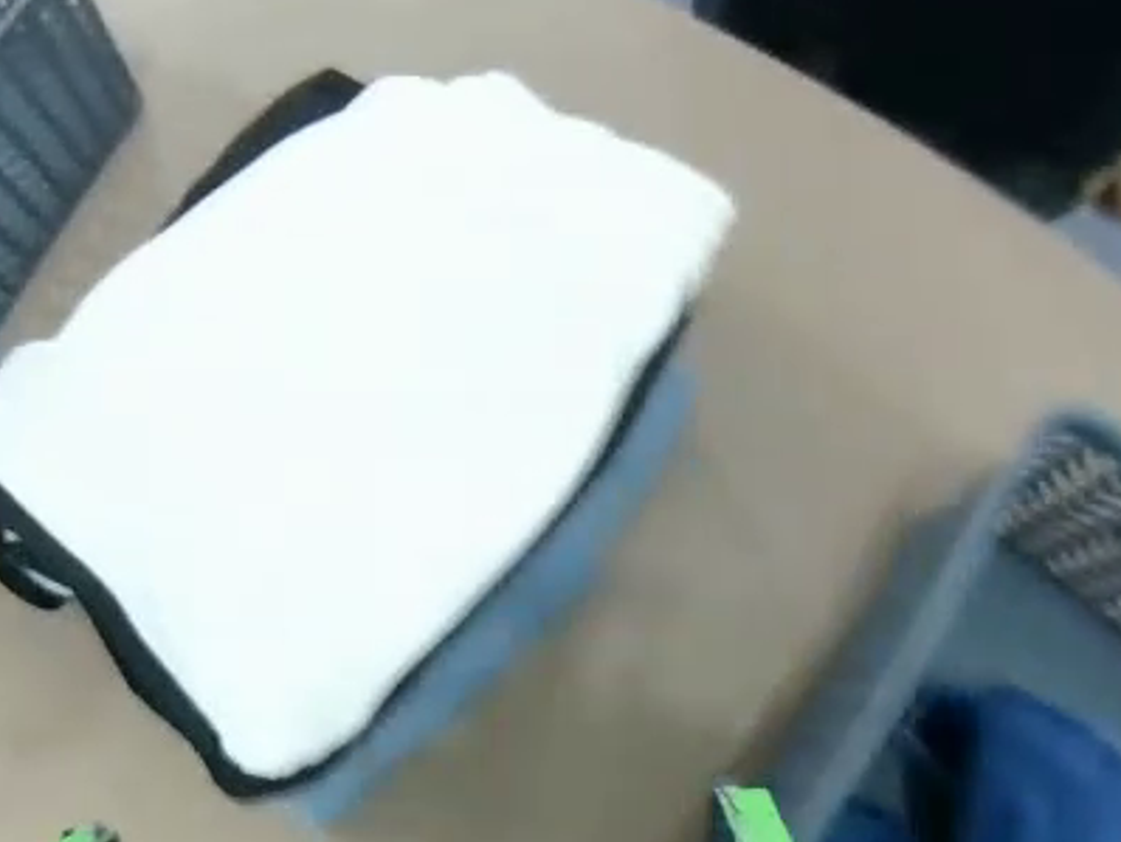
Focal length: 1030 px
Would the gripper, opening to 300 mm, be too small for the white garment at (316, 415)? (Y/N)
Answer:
N.
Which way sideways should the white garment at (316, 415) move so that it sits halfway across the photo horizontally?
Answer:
Right.
